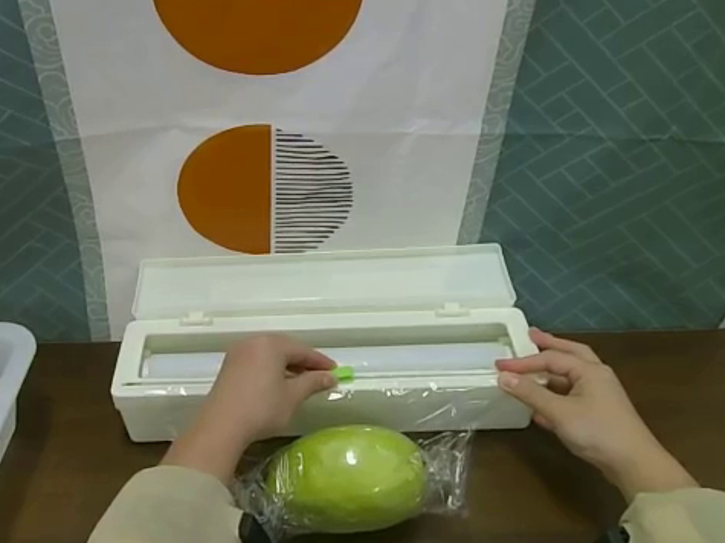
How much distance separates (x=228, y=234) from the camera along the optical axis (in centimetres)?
65.8

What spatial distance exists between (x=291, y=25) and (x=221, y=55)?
59 millimetres

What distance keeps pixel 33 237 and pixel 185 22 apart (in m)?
0.268

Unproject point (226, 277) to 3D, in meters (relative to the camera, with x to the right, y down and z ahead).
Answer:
(-0.123, 0.006, 0.641)

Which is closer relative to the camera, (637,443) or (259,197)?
(637,443)

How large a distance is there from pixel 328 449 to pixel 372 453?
0.101ft

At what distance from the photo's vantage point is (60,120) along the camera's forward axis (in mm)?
535

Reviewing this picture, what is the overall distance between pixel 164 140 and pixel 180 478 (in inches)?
12.47

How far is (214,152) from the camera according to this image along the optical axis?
604mm

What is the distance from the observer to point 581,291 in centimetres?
71.6

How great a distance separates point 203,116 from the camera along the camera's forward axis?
57.1cm

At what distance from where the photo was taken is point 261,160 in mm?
600

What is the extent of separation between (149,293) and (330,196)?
0.188 m

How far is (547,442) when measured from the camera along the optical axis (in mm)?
614

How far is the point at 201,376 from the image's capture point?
22.96 inches

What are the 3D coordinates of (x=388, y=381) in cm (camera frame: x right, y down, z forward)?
(1.9, 9.4, 56.2)

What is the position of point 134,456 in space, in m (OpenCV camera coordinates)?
(-0.192, 0.173, 0.597)

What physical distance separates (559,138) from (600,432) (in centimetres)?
26.4

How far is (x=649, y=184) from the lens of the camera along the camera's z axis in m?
0.639
